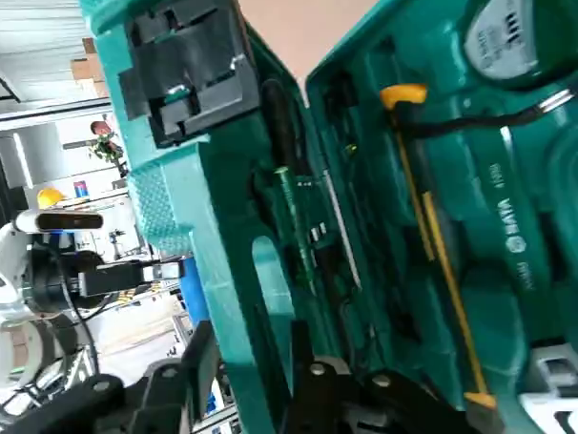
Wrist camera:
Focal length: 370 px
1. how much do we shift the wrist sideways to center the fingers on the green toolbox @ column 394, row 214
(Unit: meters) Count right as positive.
0.11
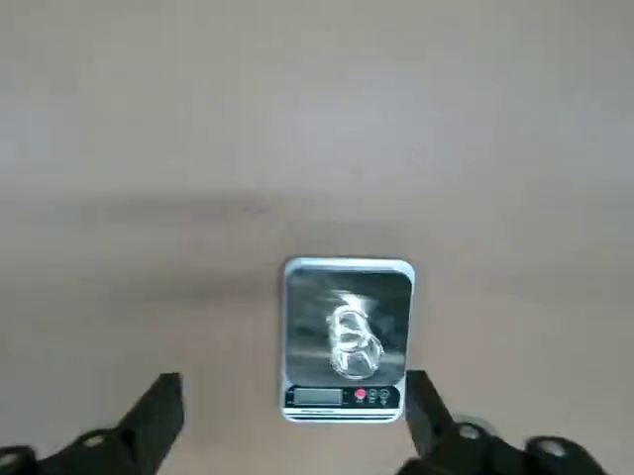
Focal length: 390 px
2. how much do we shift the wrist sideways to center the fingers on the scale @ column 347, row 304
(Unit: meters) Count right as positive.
0.04
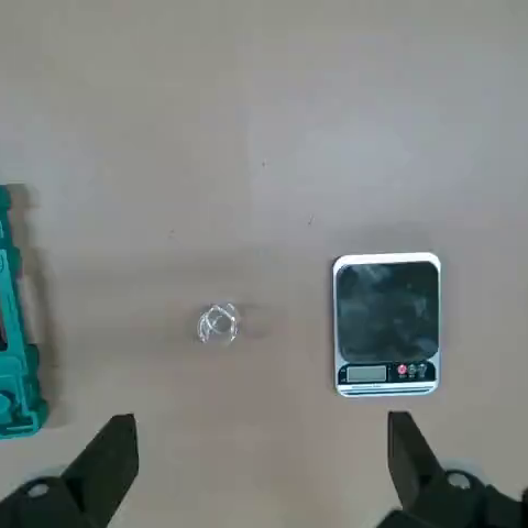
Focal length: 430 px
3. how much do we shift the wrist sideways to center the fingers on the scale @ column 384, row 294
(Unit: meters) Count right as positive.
0.13
